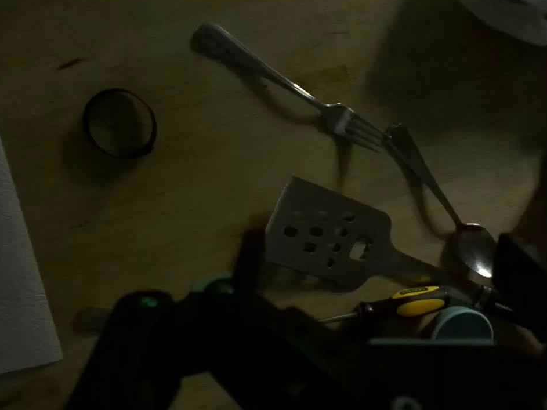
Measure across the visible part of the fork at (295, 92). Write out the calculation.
Physical size ≈ 19.7 cm
Endpoints: (197, 30), (381, 146)
Apparent size = √((381 - 197)² + (146 - 30)²) = 218 px
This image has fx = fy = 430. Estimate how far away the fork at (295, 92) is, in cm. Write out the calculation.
Distance = focal length × physical size / apparent size = 430 × 19.7 / 218 = 38.9 cm
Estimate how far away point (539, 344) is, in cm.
49.4
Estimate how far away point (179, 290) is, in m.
0.417
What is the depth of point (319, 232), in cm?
41.4
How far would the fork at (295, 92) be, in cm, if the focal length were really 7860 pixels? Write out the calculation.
Distance = focal length × physical size / apparent size = 7860 × 19.7 / 218 = 710.3 cm
